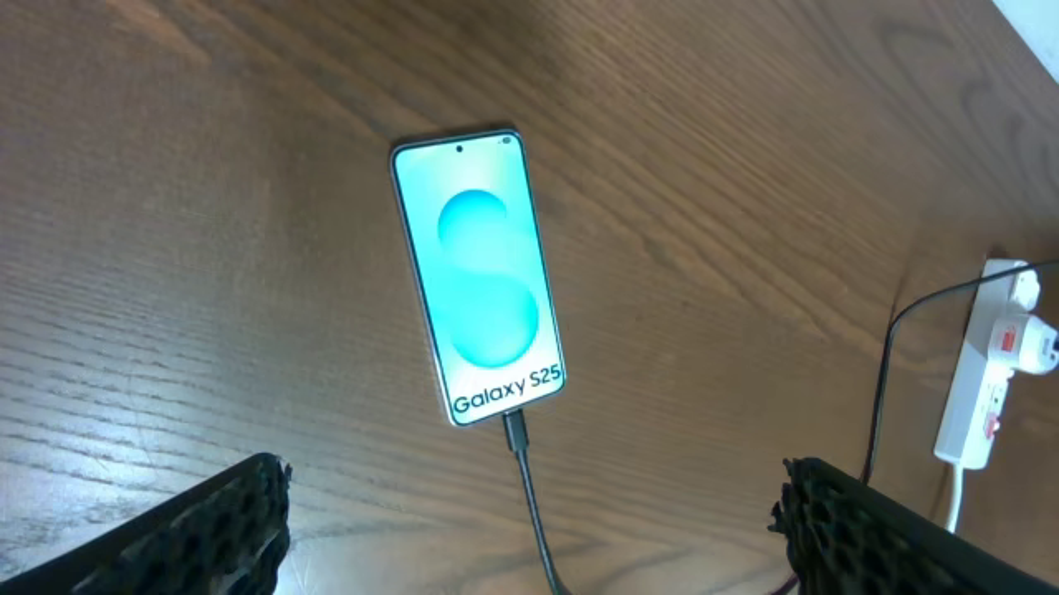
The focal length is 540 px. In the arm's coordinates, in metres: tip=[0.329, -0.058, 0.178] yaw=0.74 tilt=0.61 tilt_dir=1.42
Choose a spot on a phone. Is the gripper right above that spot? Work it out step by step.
Phone: pixel (460, 174)
Going straight down, the gripper lands at: (345, 337)
Gap right in the picture: about 0.056 m
Gap up in the picture: about 0.080 m
Picture right, in the arm's axes = (cos(yaw), sin(yaw)) = (cos(0.74), sin(0.74)) = (0.738, 0.674)
Picture up, in the arm's axes = (-sin(yaw), cos(yaw)) = (-0.674, 0.738)
Move = gap right * picture right + gap up * picture up = 0.056 * (0.738, 0.674) + 0.080 * (-0.674, 0.738) = (-0.013, 0.097) m
New position = tip + move = (0.329, -0.058) + (-0.013, 0.097) = (0.316, 0.039) m
Length of the move = sqrt((-0.013)^2 + 0.097^2) = 0.098 m
Lined up (within 0.02 m)? 0.098 >= 0.02, so no
